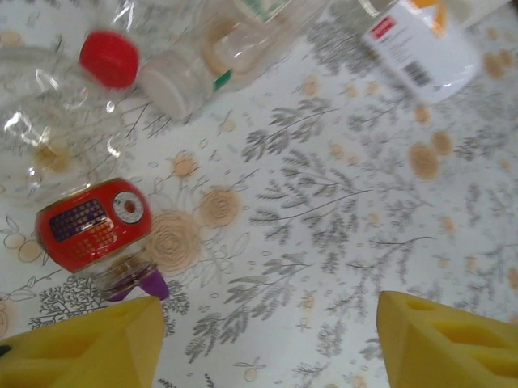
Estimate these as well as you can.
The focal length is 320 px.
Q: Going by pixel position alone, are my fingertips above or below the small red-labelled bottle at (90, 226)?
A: below
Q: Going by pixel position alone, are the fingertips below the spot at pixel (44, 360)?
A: no
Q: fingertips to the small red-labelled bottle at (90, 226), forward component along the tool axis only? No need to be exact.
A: 2 in
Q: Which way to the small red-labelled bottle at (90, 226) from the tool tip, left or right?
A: left
